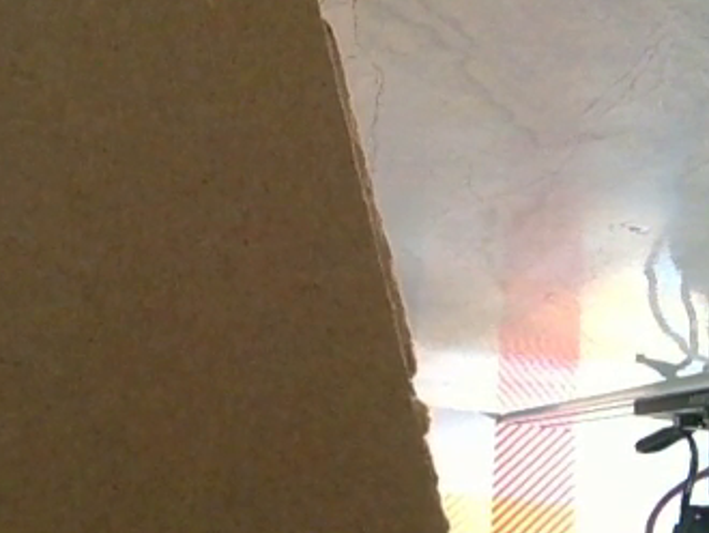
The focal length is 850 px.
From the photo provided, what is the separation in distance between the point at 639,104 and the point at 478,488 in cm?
70.2

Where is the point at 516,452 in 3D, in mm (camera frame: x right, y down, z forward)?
(162, 190, 875)

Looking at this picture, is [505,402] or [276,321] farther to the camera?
[505,402]

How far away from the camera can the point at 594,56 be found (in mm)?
185

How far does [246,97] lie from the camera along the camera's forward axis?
0.08m

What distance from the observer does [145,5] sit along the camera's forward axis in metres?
0.08

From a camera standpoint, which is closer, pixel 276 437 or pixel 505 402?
pixel 276 437

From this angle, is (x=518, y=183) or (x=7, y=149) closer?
(x=7, y=149)

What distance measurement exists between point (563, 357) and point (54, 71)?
46.9 cm

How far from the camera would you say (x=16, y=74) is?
0.07 metres

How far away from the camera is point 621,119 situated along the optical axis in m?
0.21

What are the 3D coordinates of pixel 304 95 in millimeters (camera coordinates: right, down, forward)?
(-5, -15, 77)

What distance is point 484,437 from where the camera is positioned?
0.87m

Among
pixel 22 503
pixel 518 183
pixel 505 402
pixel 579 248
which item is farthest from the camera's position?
pixel 505 402

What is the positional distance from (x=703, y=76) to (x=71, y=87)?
15.5cm

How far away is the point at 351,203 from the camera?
75 millimetres

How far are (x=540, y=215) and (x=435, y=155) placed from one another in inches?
2.25

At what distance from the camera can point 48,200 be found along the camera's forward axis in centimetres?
6.9

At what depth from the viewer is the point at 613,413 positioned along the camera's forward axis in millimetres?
734

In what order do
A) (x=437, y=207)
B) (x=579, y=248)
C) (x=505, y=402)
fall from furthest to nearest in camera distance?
(x=505, y=402) > (x=579, y=248) > (x=437, y=207)

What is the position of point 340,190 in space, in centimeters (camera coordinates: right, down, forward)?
(-0.1, -0.7, 7.5)

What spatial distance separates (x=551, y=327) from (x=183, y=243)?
1.260 feet

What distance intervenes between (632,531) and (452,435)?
210mm
